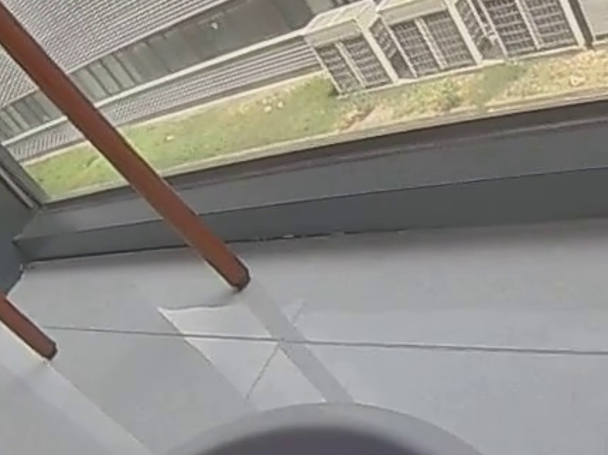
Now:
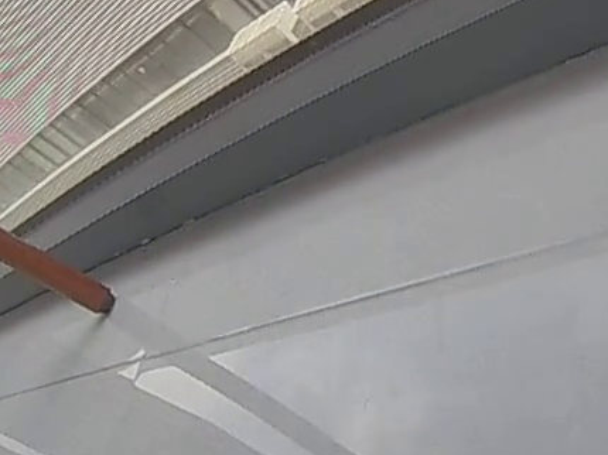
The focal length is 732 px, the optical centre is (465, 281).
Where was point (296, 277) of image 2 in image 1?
[444, 314]
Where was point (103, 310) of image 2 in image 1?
[237, 287]
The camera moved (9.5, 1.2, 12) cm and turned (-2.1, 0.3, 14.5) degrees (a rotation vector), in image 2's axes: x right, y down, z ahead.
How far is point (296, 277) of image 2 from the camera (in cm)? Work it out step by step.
In image 1: (444, 314)
Lens distortion: small
With the camera's turn undone = (444, 314) rotated by (2.1, -0.3, -14.5) degrees = (446, 292)
Shift in x = 446 - 296 = 150 px
Pixels from centre = 446 - 465 = -19 px
Depth = (focal length · move right - pixels from centre · move ahead) / shift = (732 · 9.5 - (-19) · 12) / 150 = (6954 - (-228)) / 150 = 7182 / 150 = 47.9 cm
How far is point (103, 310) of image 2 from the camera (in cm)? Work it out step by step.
In image 1: (237, 287)
Lens distortion: too large to triangulate
Depth ≈ 65.6 cm
